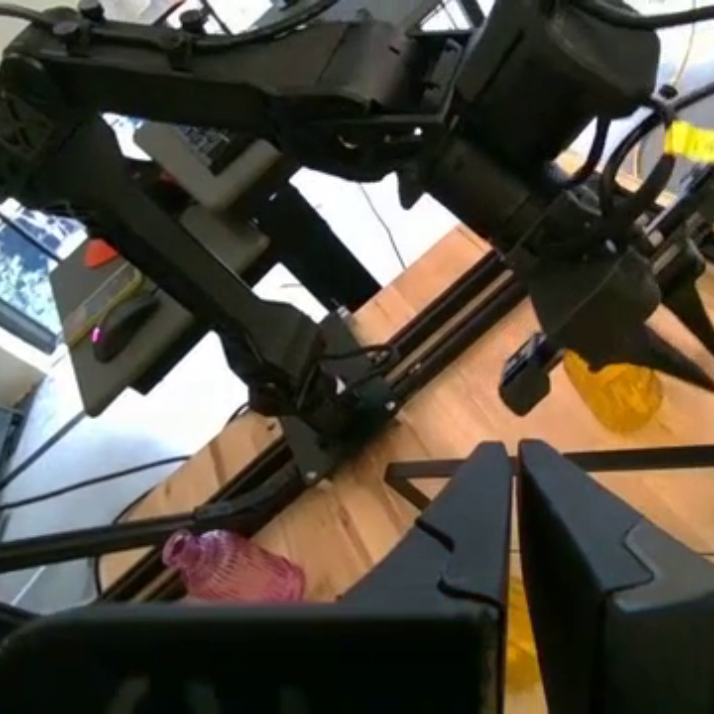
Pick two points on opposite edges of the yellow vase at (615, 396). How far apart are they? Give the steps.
True size ≈ 6.9 cm
Opposite edges: (576, 388), (660, 406)
Size in pixels = √((660 − 576)² + (406 − 388)²) = 86 px
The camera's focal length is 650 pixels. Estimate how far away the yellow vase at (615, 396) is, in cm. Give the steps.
Depth = focal length × true size ÷ size in pixels = 650 × 6.9 ÷ 86 = 52.2 cm
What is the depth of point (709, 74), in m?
2.11
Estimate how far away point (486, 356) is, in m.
0.66
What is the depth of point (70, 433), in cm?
276.3
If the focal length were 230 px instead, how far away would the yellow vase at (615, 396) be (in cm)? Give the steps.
Depth = focal length × true size ÷ size in pixels = 230 × 6.9 ÷ 86 = 18.5 cm
